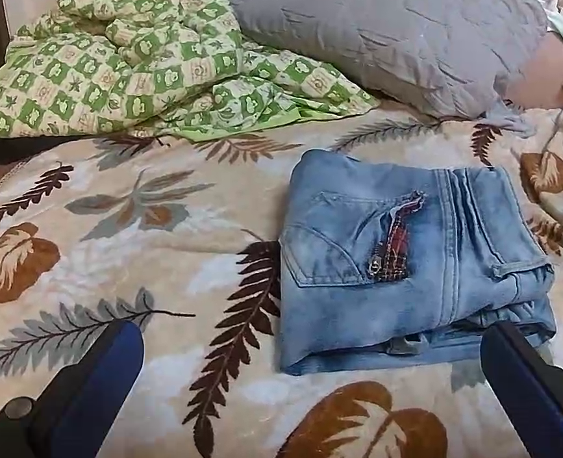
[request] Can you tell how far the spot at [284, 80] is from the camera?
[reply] 61.5 centimeters
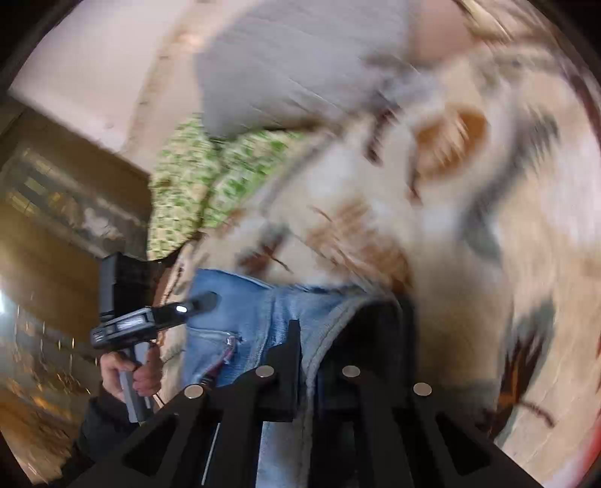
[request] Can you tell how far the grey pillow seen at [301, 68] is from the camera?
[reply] 26.9 centimeters
